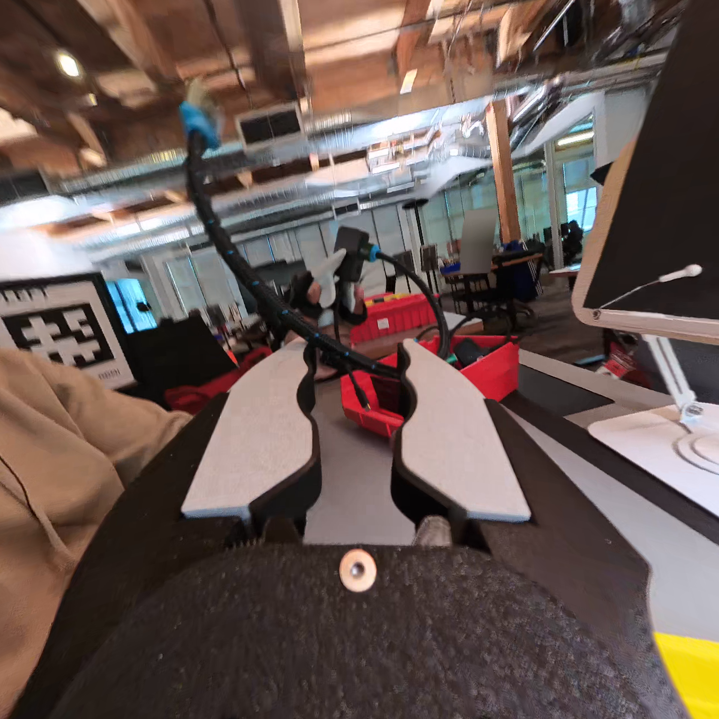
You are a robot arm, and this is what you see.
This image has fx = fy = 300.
Operator: Please verify whether the lens is less than 6 m from the point at (378,126). Yes or no?
Robot: yes
Operator: Distance from camera to the point at (325,528): does it exceed 0.63 m? Yes or no?
Robot: no
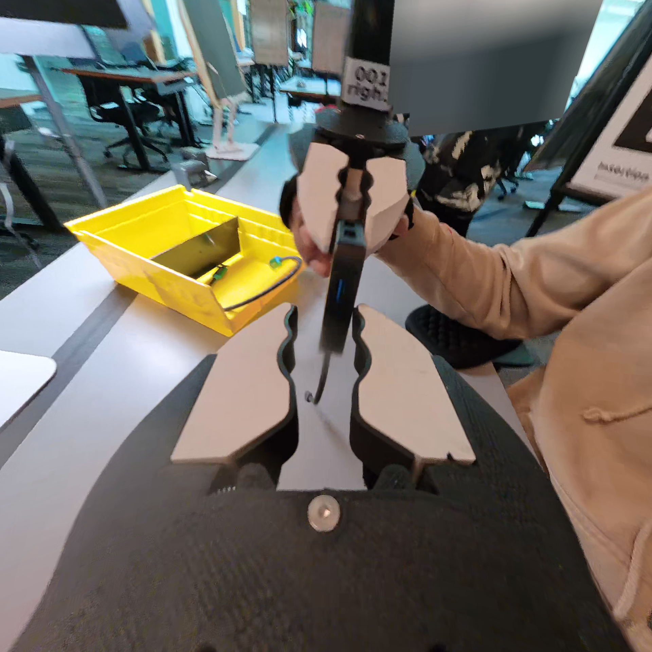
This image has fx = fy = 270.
Operator: Please verify whether the lens is less than 0.3 m from the point at (532,356). Yes or no?
Robot: no
Operator: Distance from camera to the point at (431,299): does it exceed 0.3 m? Yes or no?
Robot: yes
